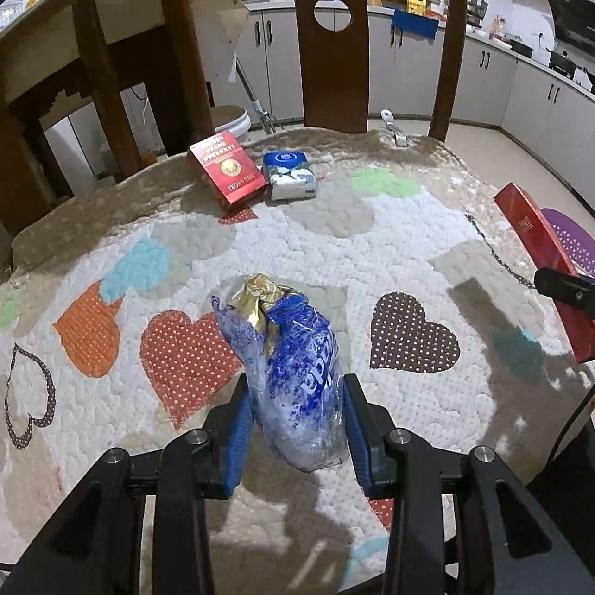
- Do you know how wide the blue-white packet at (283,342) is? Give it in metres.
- 0.036 m
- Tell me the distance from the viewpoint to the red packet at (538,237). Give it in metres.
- 0.137 m
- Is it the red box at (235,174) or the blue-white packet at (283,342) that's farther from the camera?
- the red box
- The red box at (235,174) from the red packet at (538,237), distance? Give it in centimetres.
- 28.9 cm
